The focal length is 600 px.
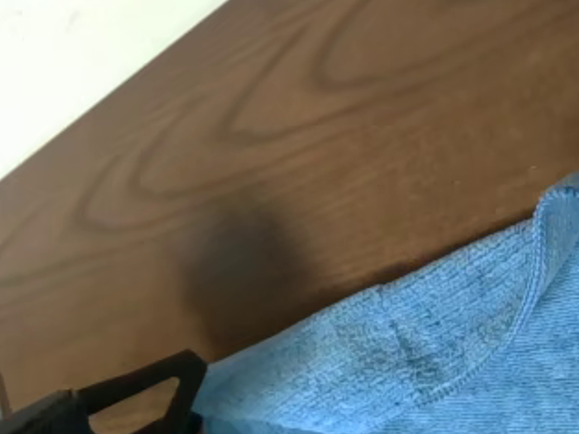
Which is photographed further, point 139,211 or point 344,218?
point 139,211

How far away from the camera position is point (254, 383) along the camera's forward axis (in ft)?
1.146

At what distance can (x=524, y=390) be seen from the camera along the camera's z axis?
0.266 m

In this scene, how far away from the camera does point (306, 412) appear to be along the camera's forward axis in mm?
327

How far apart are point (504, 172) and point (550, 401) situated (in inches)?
4.39

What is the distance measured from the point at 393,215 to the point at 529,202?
80mm

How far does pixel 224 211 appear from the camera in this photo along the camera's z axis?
0.432m

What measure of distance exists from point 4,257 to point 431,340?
0.521m

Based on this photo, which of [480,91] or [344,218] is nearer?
[480,91]

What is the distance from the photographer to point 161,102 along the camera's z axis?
0.506 meters

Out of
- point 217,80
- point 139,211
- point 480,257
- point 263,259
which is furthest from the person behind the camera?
point 139,211

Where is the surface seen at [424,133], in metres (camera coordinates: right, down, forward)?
(0.075, -0.046, 0.326)

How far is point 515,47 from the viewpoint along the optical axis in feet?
0.967

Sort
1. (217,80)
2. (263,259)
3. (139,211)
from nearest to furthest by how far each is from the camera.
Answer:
(263,259), (217,80), (139,211)

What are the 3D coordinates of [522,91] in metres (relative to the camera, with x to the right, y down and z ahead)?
(0.117, -0.063, 0.288)

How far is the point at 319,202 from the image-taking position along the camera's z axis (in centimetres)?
37.2

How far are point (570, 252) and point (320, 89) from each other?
7.56 inches

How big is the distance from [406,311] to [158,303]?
0.762 ft

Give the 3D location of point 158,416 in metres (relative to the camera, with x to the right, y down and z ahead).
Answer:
(-0.092, 0.143, 0.446)

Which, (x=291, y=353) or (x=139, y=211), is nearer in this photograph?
(x=291, y=353)

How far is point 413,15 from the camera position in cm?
34.2

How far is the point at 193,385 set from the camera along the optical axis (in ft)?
1.017

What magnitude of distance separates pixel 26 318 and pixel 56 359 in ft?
0.239
